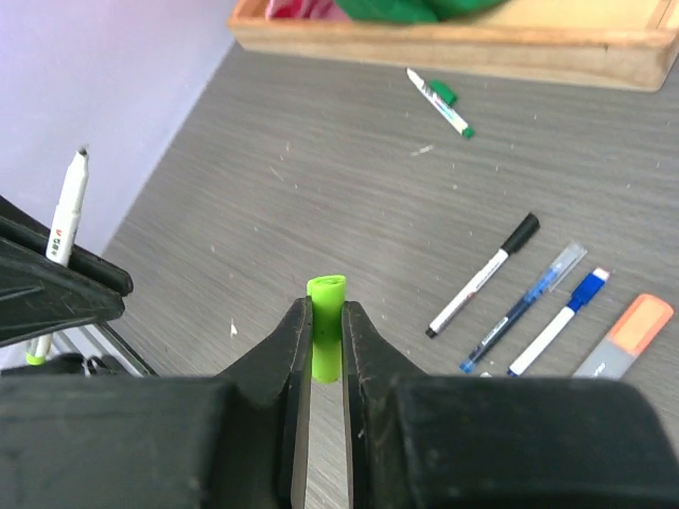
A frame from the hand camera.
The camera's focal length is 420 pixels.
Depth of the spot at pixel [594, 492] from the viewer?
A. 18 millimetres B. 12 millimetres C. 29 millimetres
C. 29 millimetres
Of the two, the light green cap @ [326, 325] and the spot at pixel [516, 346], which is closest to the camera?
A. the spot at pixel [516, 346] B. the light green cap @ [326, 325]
B. the light green cap @ [326, 325]
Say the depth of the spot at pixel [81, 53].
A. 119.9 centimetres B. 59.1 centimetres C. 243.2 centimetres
B. 59.1 centimetres
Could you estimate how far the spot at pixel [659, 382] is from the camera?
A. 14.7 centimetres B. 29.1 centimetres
B. 29.1 centimetres
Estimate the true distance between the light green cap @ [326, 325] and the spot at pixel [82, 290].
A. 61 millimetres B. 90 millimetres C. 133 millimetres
C. 133 millimetres
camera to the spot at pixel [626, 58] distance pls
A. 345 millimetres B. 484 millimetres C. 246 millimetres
A. 345 millimetres
